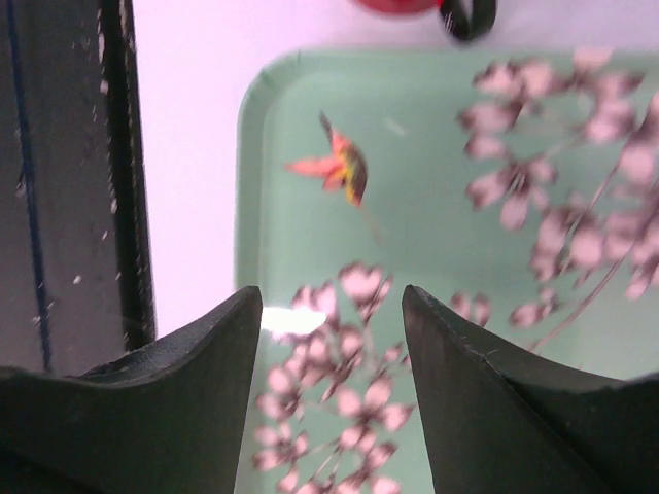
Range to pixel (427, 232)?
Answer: 24.2 cm.
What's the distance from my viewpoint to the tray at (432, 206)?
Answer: Around 24.0 cm.
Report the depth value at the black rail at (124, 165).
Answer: It's roughly 26.4 cm from the lens.
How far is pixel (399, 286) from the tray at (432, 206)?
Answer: Straight line: 5.3 cm.
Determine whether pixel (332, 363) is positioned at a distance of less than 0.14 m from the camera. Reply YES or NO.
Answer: NO.
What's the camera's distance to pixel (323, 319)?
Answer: 25.4 cm or so.
